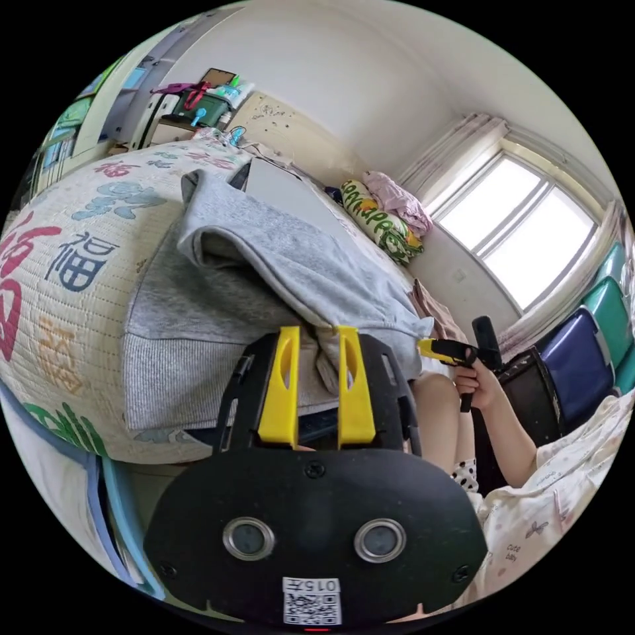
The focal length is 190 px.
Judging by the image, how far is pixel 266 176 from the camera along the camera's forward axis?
2.472 ft

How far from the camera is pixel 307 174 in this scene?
197.0 centimetres

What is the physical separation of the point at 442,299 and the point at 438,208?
4.309ft

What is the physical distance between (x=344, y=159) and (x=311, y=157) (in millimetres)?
464

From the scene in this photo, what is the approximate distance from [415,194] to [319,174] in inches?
49.98

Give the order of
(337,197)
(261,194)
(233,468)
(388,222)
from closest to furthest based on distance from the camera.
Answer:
(233,468)
(261,194)
(388,222)
(337,197)

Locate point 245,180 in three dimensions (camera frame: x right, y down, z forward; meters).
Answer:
(-0.266, -0.516, 0.524)

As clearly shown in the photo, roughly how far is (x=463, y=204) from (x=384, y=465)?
9.319ft

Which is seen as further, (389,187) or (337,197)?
(337,197)

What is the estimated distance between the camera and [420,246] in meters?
1.76

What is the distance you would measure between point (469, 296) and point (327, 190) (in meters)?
2.02

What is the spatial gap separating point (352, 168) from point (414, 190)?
904 millimetres

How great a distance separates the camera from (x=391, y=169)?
208.4 cm

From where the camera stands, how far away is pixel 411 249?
5.730 ft

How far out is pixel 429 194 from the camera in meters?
1.66

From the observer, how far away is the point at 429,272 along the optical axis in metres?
1.73

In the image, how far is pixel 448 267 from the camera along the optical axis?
1573 mm

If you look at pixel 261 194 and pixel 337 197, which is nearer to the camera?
pixel 261 194

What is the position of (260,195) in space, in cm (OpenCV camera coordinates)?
(-18.4, -40.0, 48.3)

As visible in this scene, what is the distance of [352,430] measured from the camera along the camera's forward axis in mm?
64

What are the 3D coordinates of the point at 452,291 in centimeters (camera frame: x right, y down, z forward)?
(129.8, -31.4, 152.0)

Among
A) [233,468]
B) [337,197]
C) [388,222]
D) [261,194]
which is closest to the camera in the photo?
[233,468]
